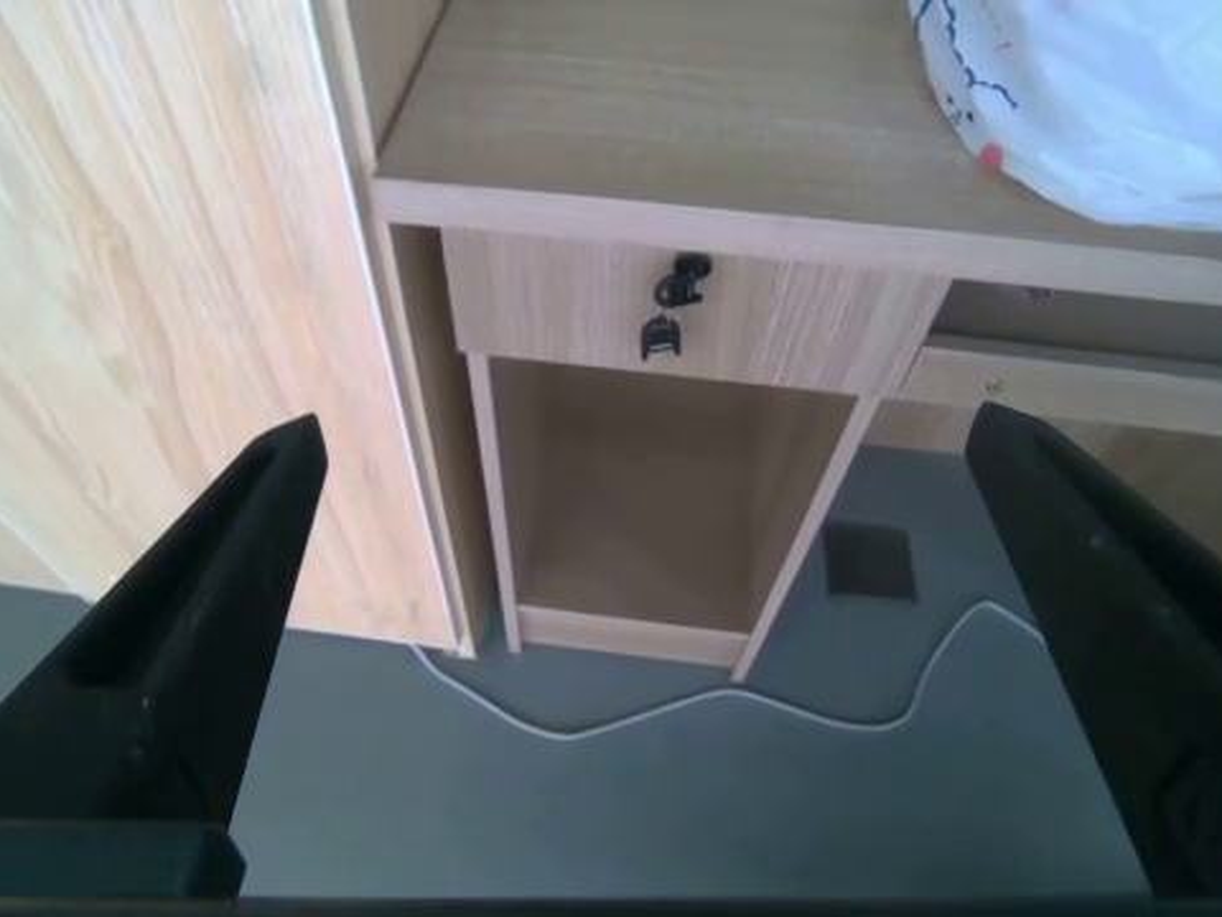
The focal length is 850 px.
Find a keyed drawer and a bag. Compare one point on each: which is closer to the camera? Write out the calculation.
Keyed drawer: pixel (800, 327), depth ≈ 48.8 cm
Bag: pixel (1167, 110), depth ≈ 35.5 cm
Comparison: 35.5 < 48.8
Closer to the camera: bag
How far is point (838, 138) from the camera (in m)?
0.45
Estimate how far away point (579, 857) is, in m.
0.88
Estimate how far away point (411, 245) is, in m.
0.48
